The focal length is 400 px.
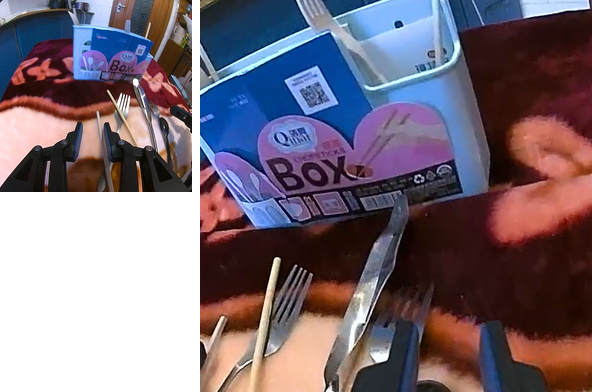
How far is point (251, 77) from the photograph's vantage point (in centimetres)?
19.1

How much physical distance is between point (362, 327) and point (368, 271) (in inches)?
1.31

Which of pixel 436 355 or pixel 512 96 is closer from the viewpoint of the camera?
pixel 436 355

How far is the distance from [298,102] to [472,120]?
98 mm

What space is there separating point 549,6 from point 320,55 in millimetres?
1482

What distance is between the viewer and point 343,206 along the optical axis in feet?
0.806

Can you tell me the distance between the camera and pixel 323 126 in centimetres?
20.4

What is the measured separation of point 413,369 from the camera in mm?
97

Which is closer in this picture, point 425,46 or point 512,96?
point 425,46

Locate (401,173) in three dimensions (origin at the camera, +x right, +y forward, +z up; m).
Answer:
(0.003, 0.222, 0.013)

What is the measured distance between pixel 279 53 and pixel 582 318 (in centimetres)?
18.2

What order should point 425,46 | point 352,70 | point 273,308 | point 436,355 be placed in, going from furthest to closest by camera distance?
point 425,46
point 273,308
point 352,70
point 436,355

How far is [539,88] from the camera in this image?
291 mm

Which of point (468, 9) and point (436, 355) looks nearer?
point (436, 355)

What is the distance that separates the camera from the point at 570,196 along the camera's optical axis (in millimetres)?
189

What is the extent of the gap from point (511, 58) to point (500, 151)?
0.144 metres

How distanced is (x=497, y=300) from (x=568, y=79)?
211 millimetres

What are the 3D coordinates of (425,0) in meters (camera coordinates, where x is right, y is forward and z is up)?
(0.014, 0.216, 0.118)

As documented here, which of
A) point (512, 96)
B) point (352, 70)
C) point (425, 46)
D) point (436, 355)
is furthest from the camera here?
point (512, 96)

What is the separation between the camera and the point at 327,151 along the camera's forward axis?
21.5cm

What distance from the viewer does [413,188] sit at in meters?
0.229

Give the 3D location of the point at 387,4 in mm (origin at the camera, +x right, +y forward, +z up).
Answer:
(-8, 225, 120)

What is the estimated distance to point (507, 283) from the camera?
0.166 meters
